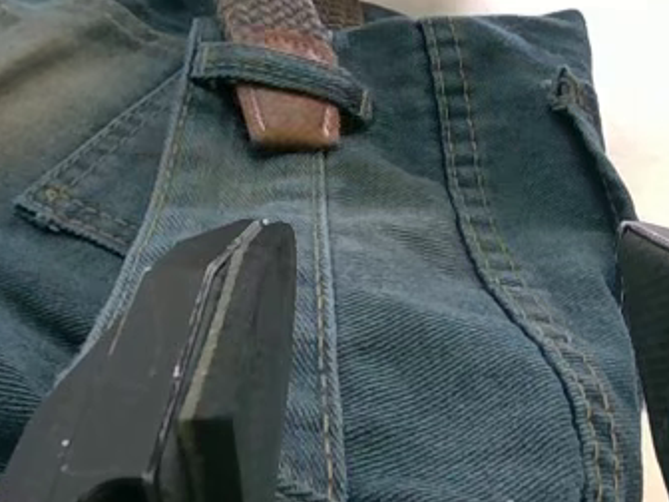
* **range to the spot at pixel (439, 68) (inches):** 9.5
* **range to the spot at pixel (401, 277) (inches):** 7.0
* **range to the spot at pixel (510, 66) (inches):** 9.5
